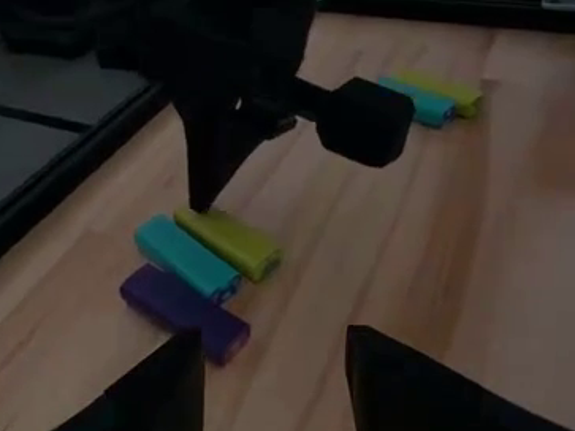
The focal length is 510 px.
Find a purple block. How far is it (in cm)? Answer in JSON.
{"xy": [157, 293], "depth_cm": 28.2}
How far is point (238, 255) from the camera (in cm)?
30.0
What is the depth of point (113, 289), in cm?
30.8
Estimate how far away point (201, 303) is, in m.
0.28
